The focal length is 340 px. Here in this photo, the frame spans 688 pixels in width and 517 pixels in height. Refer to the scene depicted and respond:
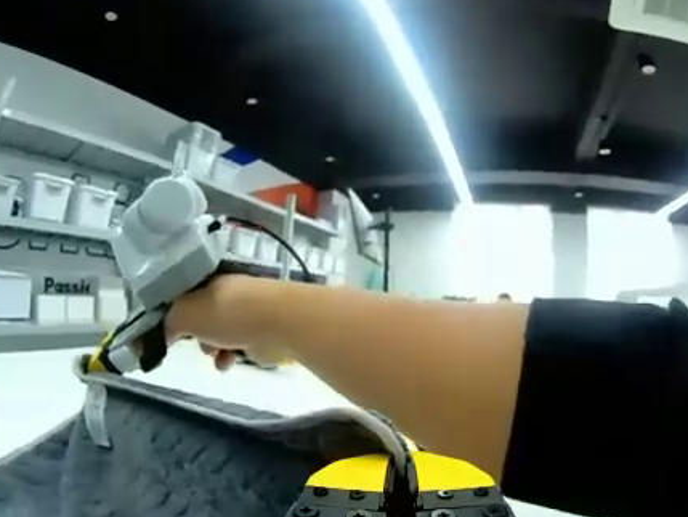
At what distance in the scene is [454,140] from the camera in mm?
3788

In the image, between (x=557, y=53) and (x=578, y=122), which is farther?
(x=578, y=122)

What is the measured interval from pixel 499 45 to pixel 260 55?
6.086ft

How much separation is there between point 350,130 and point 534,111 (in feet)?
6.498

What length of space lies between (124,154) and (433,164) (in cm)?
369.1

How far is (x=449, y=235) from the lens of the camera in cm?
556.9

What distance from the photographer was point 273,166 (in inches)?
172.56

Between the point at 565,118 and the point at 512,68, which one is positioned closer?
the point at 512,68

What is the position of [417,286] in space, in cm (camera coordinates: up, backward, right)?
(-46.3, -559.9, 123.0)

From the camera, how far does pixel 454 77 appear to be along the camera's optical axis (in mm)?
2649

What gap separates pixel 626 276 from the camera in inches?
157.26

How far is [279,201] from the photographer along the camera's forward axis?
452.5 cm

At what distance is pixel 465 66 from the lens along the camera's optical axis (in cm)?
246.8

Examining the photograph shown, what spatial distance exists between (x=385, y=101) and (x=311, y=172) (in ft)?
6.003

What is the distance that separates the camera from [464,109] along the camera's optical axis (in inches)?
123.55

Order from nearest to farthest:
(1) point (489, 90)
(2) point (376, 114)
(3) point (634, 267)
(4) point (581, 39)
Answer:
1. (4) point (581, 39)
2. (1) point (489, 90)
3. (2) point (376, 114)
4. (3) point (634, 267)

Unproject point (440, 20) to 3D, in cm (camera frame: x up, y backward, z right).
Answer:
(177.1, -197.3, 60.5)
